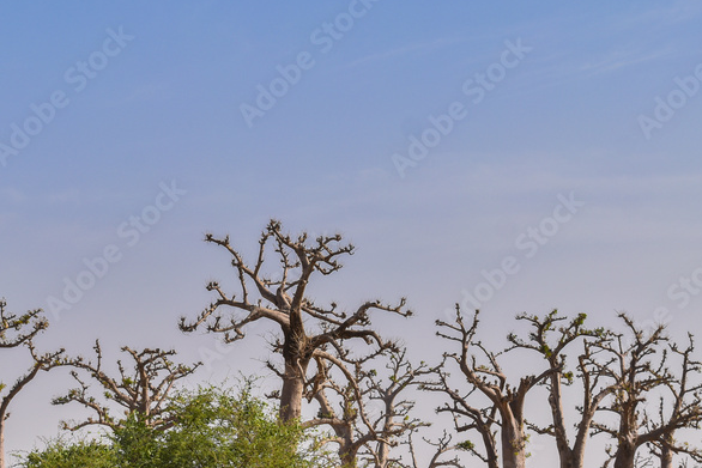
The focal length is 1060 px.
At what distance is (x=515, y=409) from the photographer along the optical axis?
119 ft

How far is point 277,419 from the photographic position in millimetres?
19138

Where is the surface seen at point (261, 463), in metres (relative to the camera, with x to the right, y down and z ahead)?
(-1.50, 3.87, 17.69)

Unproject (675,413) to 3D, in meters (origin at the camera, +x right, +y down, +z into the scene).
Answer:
(12.13, 6.73, 39.14)

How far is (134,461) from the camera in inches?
703

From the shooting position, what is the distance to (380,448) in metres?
56.4

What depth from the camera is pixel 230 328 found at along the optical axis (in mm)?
31069

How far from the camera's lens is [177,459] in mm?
17341

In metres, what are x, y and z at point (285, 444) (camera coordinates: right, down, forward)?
(-1.13, 3.65, 18.22)

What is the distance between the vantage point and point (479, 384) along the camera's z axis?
119 ft

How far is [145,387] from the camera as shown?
42.7m

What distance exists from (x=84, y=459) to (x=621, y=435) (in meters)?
27.2

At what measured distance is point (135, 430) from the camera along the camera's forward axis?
18.5 metres
